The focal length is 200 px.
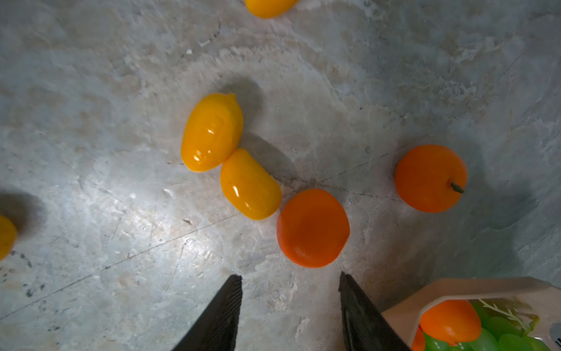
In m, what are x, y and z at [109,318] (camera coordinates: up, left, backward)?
(-0.082, 0.105, -0.126)

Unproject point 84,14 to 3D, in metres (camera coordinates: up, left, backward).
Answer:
(0.062, 0.081, -0.083)

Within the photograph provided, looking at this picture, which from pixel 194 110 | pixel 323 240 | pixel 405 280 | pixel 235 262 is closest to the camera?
pixel 194 110

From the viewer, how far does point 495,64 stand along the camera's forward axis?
135 millimetres

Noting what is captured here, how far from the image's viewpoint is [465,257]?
0.638 feet

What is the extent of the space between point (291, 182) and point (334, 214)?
33mm

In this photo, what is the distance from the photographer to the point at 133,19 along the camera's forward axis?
0.284 feet

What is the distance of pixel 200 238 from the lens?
12.4cm

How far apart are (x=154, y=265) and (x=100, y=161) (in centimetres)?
6.2

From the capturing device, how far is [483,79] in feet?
0.449

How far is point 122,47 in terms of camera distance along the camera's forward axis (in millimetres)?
88

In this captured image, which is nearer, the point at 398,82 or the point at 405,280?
the point at 398,82

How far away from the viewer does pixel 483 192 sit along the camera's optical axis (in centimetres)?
17.3

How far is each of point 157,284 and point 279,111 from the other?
12.5cm

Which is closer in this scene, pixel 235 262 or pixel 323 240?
pixel 323 240

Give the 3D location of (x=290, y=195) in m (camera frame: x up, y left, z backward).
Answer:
(-0.012, -0.007, -0.130)

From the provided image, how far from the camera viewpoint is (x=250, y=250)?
5.32 inches

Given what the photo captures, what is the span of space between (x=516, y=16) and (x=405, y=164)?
0.394 feet

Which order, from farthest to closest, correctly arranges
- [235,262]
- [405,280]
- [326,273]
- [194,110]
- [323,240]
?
[405,280], [326,273], [235,262], [323,240], [194,110]

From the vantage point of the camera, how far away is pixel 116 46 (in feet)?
0.288

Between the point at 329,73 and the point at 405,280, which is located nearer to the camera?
the point at 329,73

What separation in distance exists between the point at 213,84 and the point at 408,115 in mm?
125

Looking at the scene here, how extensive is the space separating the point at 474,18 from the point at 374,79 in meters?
0.076
